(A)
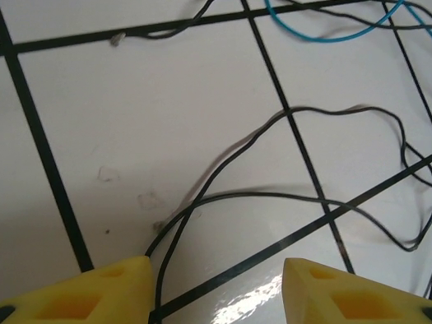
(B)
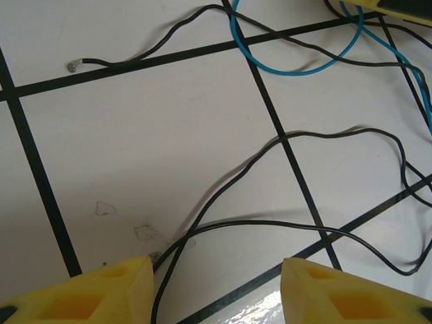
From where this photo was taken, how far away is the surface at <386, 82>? 0.184m
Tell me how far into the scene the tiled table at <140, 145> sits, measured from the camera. 0.126m
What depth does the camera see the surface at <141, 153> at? 0.126m
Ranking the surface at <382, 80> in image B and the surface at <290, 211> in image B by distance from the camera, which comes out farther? The surface at <382, 80> in image B
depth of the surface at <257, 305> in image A 0.126m
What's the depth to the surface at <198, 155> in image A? 0.126m
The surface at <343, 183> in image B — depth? 0.159m
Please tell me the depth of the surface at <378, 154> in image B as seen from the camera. 0.171m
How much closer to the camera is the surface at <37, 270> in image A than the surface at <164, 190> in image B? 0.028m
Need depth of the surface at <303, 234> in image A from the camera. 0.140m
